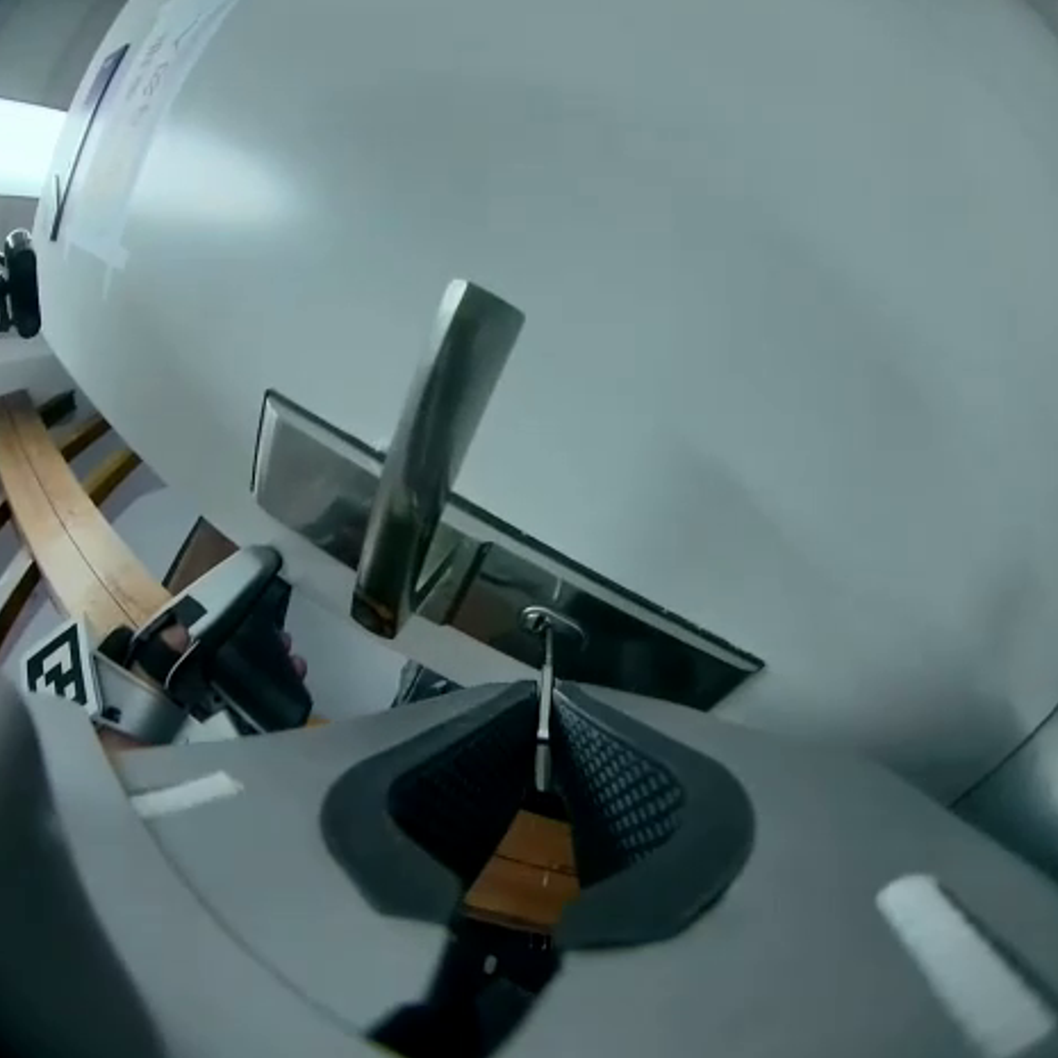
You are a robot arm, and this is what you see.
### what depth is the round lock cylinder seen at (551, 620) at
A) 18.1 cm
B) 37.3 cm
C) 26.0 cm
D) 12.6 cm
A) 18.1 cm

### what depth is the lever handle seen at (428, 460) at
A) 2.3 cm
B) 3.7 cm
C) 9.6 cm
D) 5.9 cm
C) 9.6 cm

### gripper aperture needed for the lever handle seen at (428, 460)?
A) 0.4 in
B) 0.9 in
B) 0.9 in

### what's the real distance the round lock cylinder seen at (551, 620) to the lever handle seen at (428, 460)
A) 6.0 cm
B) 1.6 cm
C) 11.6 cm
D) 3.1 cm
C) 11.6 cm

